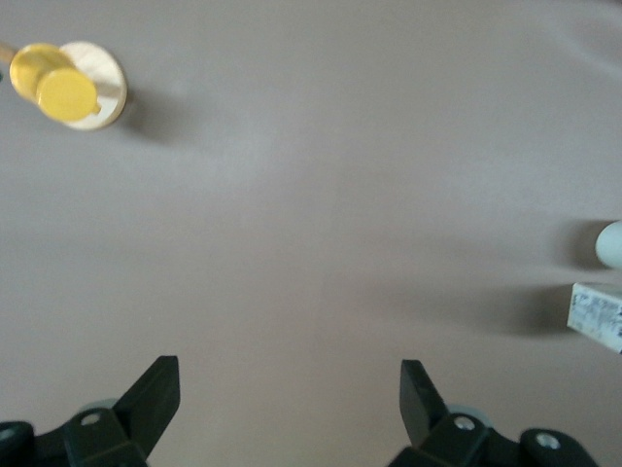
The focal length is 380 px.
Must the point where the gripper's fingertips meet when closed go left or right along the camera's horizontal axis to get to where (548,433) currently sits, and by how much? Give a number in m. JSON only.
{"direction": "right", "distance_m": 0.072}

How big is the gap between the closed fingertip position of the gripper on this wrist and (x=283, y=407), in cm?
53.7

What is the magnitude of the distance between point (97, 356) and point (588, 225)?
840 mm

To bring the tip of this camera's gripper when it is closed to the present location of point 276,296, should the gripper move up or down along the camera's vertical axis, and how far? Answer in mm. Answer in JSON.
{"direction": "down", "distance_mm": 34}

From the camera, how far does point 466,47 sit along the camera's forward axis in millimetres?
559

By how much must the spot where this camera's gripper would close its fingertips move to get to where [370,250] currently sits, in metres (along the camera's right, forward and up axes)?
(0.101, 0.441, 0.042)

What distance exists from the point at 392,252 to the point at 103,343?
0.517 meters

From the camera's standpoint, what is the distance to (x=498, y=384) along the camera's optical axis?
625 mm

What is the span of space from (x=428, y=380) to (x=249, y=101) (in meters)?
0.542

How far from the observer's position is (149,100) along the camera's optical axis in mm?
590

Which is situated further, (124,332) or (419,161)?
(124,332)

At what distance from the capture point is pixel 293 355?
24.99 inches

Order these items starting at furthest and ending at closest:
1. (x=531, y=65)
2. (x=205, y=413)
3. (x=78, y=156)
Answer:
(x=205, y=413) → (x=78, y=156) → (x=531, y=65)

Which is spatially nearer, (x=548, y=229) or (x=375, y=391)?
(x=548, y=229)

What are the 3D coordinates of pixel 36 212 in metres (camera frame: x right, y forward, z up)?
(-0.462, 0.621, 0.042)

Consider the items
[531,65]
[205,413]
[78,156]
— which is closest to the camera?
[531,65]

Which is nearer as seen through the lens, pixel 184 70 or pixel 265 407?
pixel 184 70

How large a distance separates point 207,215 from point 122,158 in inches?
6.47

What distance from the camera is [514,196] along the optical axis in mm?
584

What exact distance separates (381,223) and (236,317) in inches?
11.23

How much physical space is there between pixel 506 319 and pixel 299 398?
36.9 cm

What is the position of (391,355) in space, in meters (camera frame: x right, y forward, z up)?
(0.129, 0.627, -0.196)

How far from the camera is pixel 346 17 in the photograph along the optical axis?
0.561 meters

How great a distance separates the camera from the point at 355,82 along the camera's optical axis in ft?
1.880

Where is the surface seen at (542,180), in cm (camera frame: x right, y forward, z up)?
(35.4, 57.9, 8.9)

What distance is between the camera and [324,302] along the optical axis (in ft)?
2.035

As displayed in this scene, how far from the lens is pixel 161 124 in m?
0.594
